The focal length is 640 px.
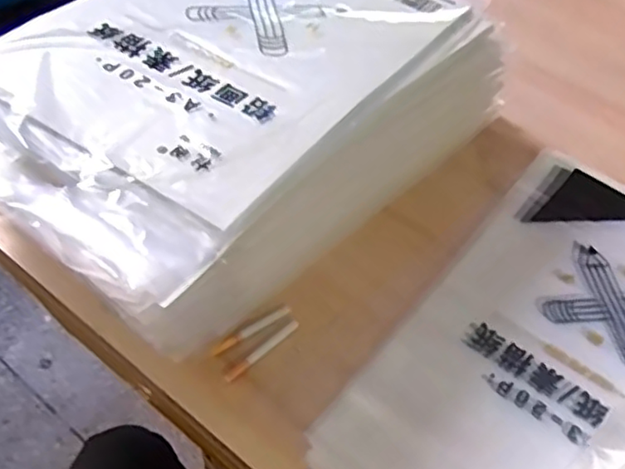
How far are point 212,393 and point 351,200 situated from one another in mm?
215

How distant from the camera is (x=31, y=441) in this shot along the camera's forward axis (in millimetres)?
1297

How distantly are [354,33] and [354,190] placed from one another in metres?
0.162

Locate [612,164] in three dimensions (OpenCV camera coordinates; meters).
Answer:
(0.375, -0.086, 0.777)

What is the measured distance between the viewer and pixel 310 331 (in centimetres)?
58.6

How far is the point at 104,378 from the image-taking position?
1.380 metres

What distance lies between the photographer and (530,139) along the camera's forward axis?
0.771 metres

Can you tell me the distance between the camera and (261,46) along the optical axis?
1.997 feet

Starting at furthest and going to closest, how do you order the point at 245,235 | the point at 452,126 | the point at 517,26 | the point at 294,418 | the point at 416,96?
the point at 517,26 > the point at 452,126 > the point at 416,96 > the point at 294,418 > the point at 245,235

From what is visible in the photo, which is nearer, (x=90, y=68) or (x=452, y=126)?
(x=90, y=68)

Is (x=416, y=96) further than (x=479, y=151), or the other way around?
(x=479, y=151)

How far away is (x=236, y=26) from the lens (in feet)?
2.065

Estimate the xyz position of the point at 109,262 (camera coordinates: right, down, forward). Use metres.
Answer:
(-0.135, 0.020, 0.448)

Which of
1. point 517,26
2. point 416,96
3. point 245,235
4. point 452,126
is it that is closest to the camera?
point 245,235

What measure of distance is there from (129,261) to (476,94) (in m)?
0.424

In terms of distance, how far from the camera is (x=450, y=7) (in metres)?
0.694

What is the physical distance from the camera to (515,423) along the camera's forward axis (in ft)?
1.755

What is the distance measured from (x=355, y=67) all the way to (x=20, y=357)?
111.0cm

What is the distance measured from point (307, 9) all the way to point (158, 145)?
24.1cm

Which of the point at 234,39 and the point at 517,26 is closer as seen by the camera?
the point at 234,39

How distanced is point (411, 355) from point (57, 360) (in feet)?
3.426

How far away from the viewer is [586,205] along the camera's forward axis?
715 mm

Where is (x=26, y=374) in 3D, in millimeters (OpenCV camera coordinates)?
(-588, 295, 1375)
